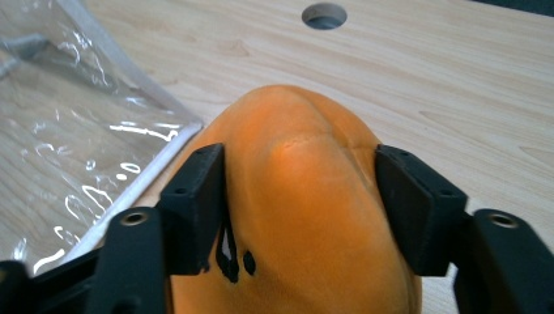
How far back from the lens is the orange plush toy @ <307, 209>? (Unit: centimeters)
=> 8.1
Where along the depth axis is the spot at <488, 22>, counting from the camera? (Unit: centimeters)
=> 28.7
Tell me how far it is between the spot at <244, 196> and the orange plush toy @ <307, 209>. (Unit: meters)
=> 0.021
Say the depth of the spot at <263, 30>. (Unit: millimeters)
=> 308
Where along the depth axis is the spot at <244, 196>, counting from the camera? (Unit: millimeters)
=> 91
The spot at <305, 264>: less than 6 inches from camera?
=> Yes
